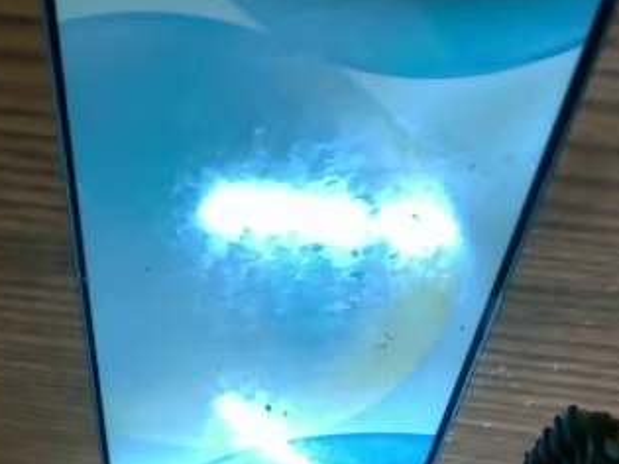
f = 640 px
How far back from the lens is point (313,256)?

Roughly 111 millimeters.

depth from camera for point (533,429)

Roughly 153 millimeters.

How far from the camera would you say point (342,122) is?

Roughly 96 millimeters.

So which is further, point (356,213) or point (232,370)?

Point (232,370).

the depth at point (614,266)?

Roughly 124 millimeters.

